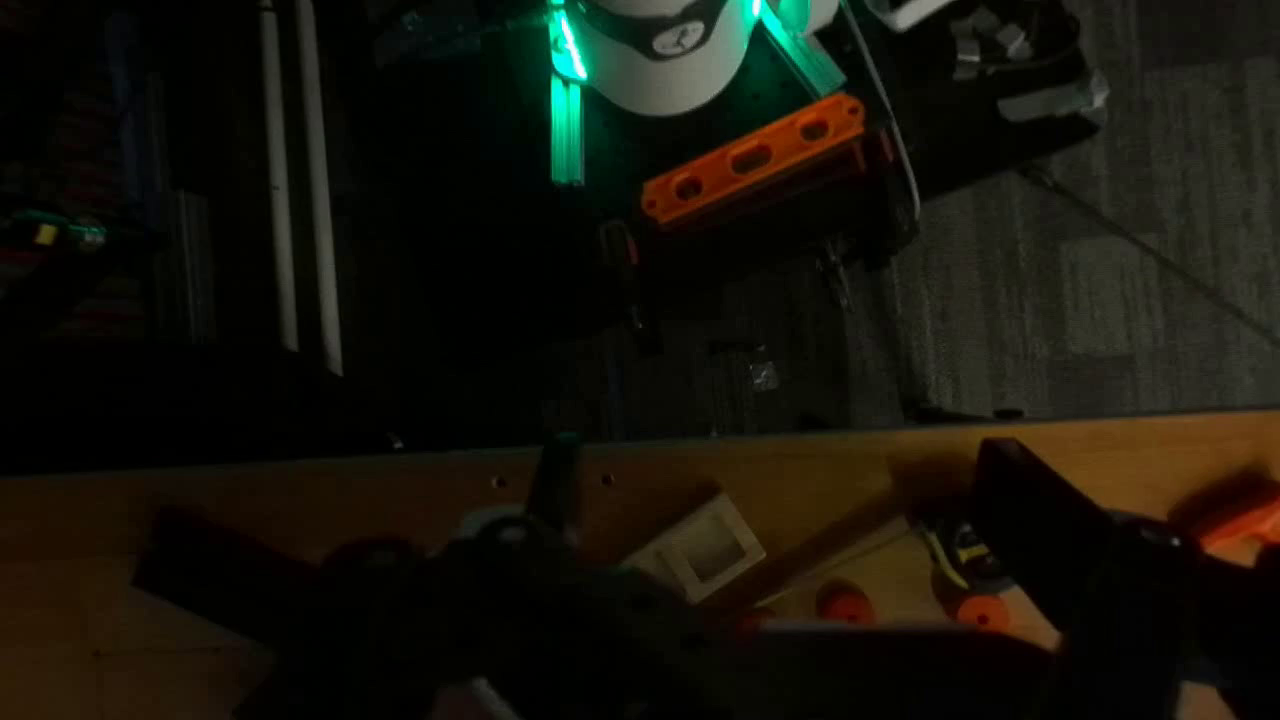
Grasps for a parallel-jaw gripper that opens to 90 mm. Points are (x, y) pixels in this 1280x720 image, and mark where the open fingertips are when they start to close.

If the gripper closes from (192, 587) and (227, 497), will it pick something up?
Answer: No

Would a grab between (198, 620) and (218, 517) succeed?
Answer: Yes

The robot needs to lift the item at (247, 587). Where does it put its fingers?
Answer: [[199, 622], [245, 526]]

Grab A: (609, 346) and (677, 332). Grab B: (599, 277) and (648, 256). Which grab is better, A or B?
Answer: B

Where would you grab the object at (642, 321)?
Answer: [[608, 290], [651, 279]]

